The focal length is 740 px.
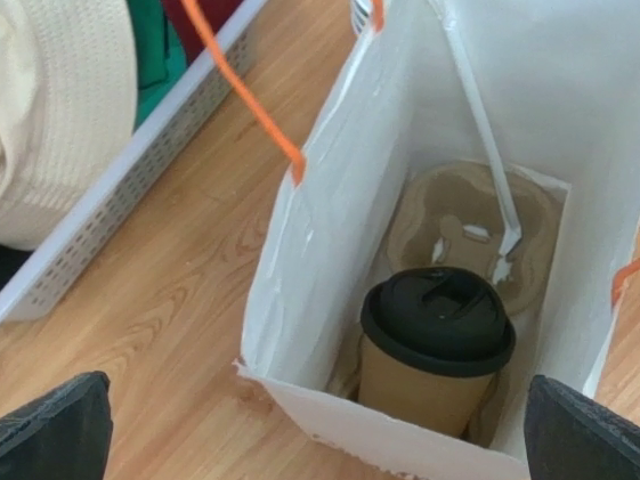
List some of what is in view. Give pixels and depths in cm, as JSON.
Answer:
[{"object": "brown cardboard cup holder", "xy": [480, 222], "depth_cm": 47.9}, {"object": "takeout coffee", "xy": [437, 347], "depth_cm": 38.9}]

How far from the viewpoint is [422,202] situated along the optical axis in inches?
18.77

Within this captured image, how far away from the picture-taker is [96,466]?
0.446 ft

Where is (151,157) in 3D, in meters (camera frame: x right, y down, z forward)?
(-0.121, -0.058, 0.534)

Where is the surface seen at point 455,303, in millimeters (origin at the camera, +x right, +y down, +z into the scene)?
(75, 36, 407)

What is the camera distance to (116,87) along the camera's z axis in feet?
1.582

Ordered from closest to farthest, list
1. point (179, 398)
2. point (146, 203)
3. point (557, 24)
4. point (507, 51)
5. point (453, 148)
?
point (557, 24) → point (507, 51) → point (453, 148) → point (179, 398) → point (146, 203)

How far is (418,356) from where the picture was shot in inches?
15.32

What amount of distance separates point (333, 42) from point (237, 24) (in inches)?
5.11

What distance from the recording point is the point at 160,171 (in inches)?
22.79

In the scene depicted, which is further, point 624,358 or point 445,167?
point 624,358

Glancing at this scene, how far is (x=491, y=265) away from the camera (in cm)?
47.8

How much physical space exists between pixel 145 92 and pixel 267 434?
0.247 meters

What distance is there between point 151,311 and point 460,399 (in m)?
0.257

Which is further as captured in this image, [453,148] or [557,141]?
[453,148]

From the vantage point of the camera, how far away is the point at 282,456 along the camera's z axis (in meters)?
0.502

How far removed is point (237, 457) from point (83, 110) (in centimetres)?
25.4

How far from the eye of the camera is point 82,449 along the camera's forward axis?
12.8 centimetres
